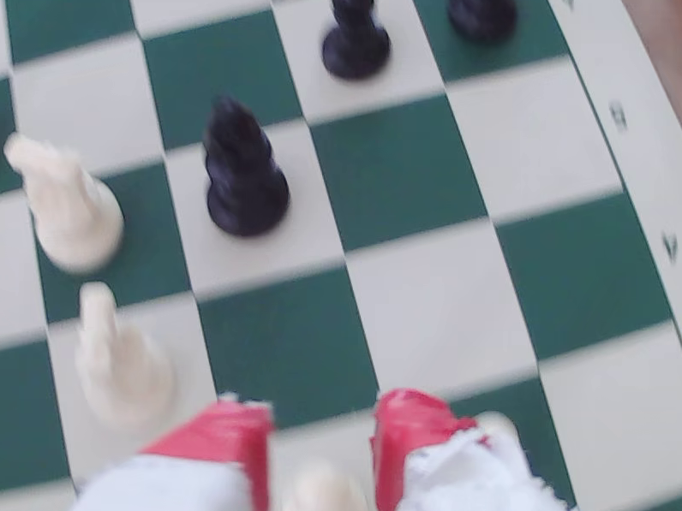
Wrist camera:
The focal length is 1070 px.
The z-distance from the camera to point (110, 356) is 20.1 cm.
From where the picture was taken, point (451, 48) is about 26.4 cm away.
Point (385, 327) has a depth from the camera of 23.7 cm.
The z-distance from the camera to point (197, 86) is 25.9 cm.
